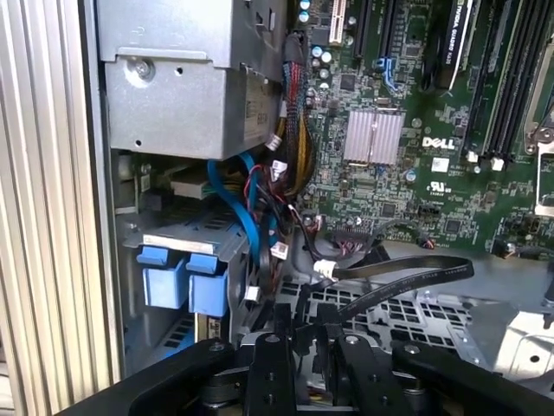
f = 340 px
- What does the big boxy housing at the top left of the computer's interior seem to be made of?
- Bare grey metal
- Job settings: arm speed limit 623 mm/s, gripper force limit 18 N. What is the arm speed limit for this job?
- The arm speed limit is 623 mm/s.
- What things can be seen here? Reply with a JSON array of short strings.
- ["green circuit board", "silver heatsink", "metal housing", "blue plastic drive holders", "blue cables", "black cables", "bundle of coloured wires", "black gripper"]
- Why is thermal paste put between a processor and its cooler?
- It fills tiny air gaps so that heat passes more easily from the processor to the cooler.
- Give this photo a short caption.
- Gripper inside an open desktop computer
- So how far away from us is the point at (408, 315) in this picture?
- 12.2 inches
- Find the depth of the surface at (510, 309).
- 9.5 inches
